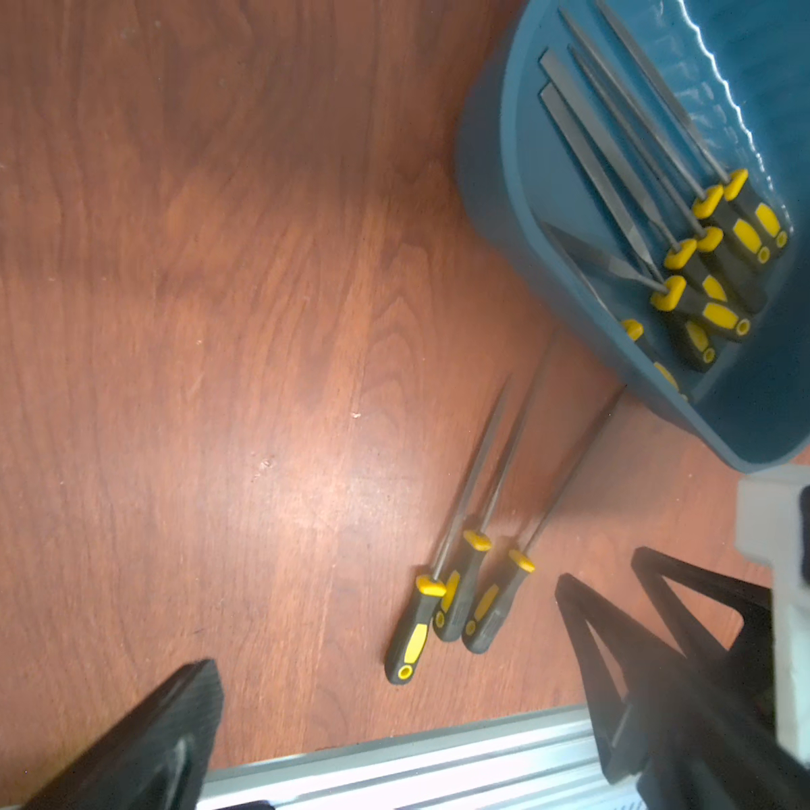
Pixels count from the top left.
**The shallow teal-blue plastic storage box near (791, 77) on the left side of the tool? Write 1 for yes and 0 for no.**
0

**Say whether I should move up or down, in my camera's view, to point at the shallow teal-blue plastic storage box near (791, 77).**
Up

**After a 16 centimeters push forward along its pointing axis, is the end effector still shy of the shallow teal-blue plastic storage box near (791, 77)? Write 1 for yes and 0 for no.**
1

